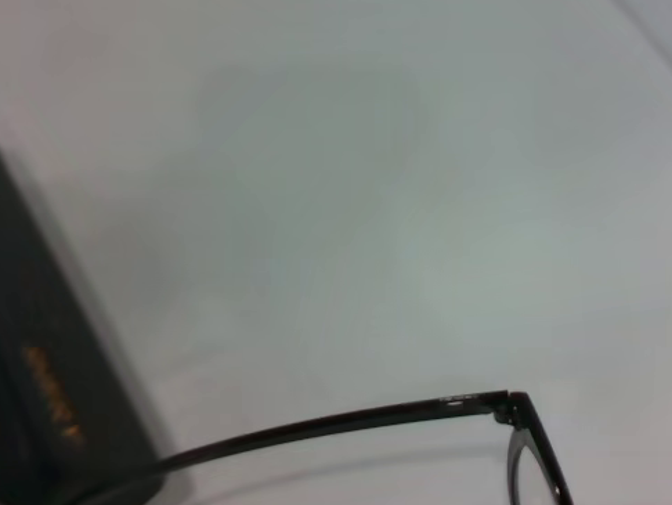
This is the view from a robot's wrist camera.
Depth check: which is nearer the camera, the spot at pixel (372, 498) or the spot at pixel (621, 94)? the spot at pixel (372, 498)
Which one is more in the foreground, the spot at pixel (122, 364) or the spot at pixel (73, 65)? the spot at pixel (122, 364)
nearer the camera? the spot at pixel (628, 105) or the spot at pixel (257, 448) the spot at pixel (257, 448)
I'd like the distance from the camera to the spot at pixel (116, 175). around 13.9 in
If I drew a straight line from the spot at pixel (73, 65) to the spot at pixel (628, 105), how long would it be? around 10.5 in
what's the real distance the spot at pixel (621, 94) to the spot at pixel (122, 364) around 10.8 in
